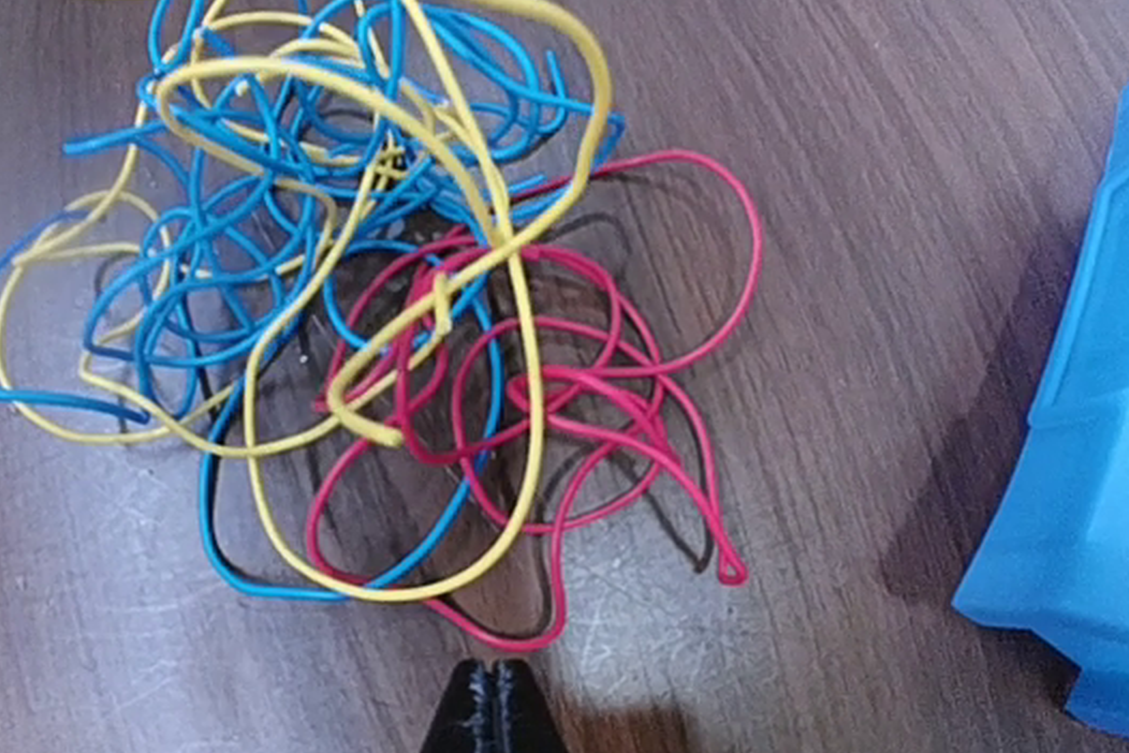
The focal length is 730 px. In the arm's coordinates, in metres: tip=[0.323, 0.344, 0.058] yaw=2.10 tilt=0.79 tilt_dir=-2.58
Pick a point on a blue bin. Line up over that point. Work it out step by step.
Blue bin: pixel (1063, 567)
Going straight down, the gripper lands at: (492, 693)
Error right in the picture ≈ 0.089 m
Error up in the picture ≈ 0.008 m
Picture right, in the arm's axes = (cos(yaw), sin(yaw)) = (cos(2.10), sin(2.10)) = (-0.505, 0.863)
Picture up, in the arm's axes = (-sin(yaw), cos(yaw)) = (-0.863, -0.505)
Move = error right · picture right + error up · picture up = 0.089 · (-0.505, 0.863) + 0.008 · (-0.863, -0.505) = (-0.052, 0.073) m
Goal = tip + move = (0.323, 0.344) + (-0.052, 0.073) = (0.271, 0.417) m
Length of the move = √((-0.052)² + 0.073²) = 0.090 m
Already lined up (within 0.02 m)? 0.090 ≥ 0.02, so no
